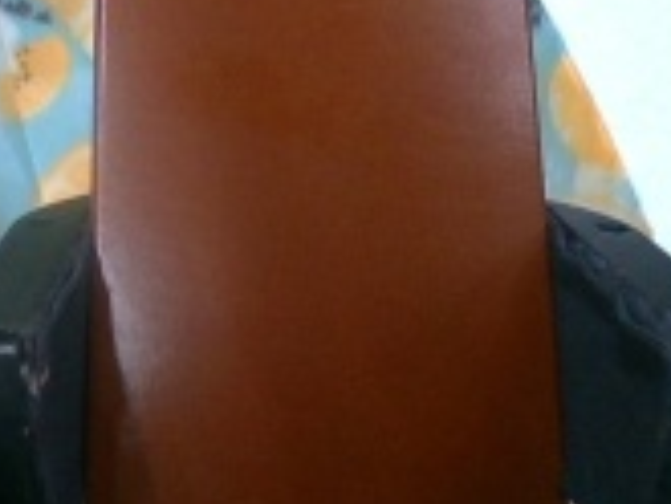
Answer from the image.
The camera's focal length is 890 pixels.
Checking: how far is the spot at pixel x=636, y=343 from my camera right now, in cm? ~7.5 cm
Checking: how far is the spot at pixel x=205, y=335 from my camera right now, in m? ~0.080 m
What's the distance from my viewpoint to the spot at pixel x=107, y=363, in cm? ~7.9 cm
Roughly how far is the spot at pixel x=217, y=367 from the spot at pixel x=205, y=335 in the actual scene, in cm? ~0.3 cm
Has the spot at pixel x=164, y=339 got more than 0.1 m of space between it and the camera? no
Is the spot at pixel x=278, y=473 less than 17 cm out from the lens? yes
